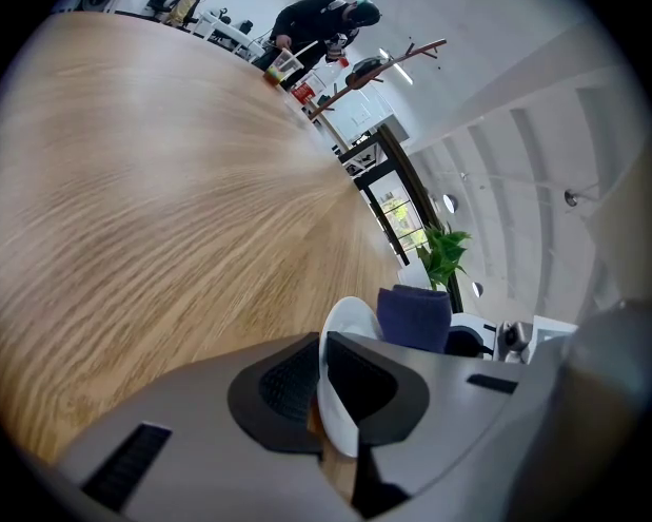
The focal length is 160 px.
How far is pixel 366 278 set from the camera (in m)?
0.26

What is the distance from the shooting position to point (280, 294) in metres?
0.11

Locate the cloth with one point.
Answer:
[415,316]

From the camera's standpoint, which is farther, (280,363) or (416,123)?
(416,123)

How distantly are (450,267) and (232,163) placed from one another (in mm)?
591

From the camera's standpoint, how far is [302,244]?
0.15m

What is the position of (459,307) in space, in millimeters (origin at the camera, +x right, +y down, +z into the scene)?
(887, 312, 862)

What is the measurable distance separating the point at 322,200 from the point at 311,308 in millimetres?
175

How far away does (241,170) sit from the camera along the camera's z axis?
117mm

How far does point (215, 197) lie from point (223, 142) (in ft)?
0.23

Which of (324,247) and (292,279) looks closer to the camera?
(292,279)

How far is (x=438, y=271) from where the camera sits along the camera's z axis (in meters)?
0.46

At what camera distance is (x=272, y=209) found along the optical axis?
0.13 meters

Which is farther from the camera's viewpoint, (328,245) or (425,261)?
(425,261)

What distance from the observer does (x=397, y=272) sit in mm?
554

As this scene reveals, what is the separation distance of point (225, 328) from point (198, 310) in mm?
16

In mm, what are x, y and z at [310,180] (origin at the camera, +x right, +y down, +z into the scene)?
(-25, -126, 233)

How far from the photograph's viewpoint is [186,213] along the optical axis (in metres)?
0.07
